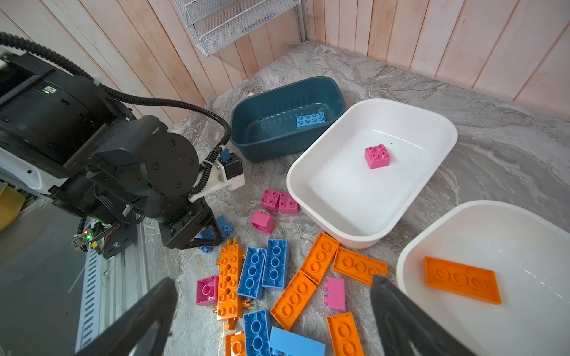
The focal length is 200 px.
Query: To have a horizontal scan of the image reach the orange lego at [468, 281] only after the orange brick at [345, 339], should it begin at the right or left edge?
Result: Left
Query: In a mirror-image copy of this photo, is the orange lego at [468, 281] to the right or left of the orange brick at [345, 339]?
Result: Left
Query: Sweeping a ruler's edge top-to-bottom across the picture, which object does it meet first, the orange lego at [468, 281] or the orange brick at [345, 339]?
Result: The orange lego
